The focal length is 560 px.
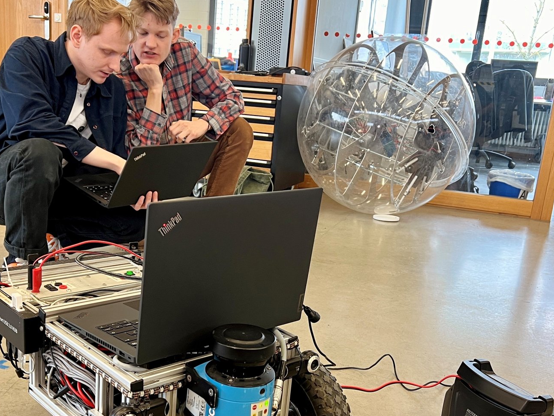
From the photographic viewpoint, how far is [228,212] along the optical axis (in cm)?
81

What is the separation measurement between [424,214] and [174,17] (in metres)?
2.45

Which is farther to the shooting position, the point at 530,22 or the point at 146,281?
the point at 530,22

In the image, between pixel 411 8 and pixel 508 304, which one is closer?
pixel 508 304

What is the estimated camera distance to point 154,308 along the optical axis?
77 centimetres

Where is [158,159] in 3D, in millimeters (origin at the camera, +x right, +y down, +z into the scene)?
(-312, -129, 1475)

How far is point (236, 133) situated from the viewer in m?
2.39

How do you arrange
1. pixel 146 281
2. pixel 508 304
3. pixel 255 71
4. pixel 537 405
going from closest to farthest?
pixel 146 281 < pixel 537 405 < pixel 508 304 < pixel 255 71

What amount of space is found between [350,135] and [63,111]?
1.80m

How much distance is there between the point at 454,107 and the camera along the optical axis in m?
3.08

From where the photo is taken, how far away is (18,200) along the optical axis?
1.56 metres

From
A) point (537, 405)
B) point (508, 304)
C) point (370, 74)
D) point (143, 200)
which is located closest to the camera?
point (537, 405)

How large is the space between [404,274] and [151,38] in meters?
1.41

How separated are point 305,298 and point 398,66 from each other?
1.66 metres

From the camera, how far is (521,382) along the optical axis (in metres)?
1.59

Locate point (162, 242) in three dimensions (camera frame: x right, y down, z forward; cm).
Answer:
(-15, 5, 75)

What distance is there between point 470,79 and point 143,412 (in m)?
3.88

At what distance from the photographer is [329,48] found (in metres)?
4.39

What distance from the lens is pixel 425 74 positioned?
312 centimetres

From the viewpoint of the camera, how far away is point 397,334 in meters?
1.83

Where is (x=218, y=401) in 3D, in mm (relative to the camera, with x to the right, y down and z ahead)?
(-83, 272, 785)

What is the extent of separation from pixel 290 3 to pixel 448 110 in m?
1.63
